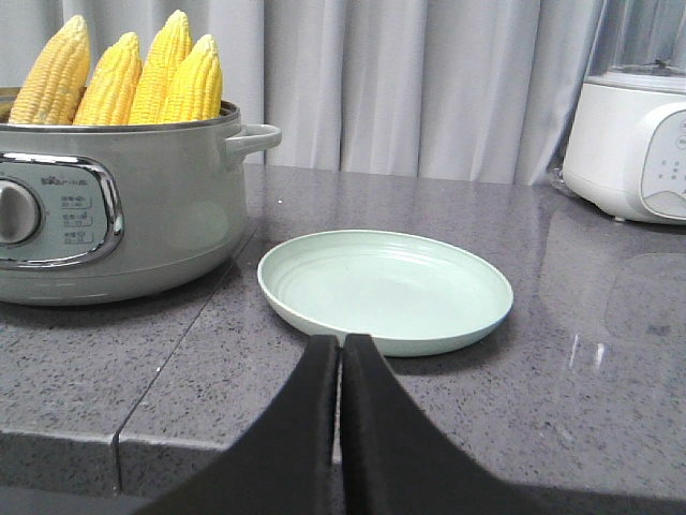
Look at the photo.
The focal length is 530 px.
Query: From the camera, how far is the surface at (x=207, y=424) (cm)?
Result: ~28.8 centimeters
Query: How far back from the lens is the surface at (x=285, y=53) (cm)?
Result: ~82.7 centimeters
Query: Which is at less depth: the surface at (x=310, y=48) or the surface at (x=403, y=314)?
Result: the surface at (x=403, y=314)
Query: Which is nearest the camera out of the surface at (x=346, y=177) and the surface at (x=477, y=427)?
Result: the surface at (x=477, y=427)
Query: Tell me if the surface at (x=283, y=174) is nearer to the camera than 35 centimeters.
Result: no
